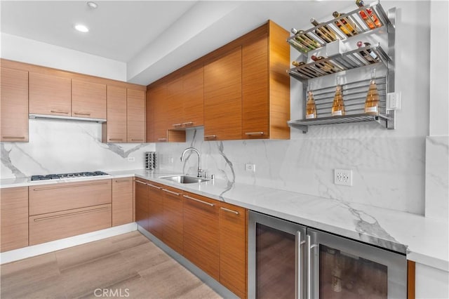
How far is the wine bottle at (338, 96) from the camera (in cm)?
168.6
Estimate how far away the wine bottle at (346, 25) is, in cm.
155.5
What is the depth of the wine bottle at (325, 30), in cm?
162.3
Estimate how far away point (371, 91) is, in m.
1.50
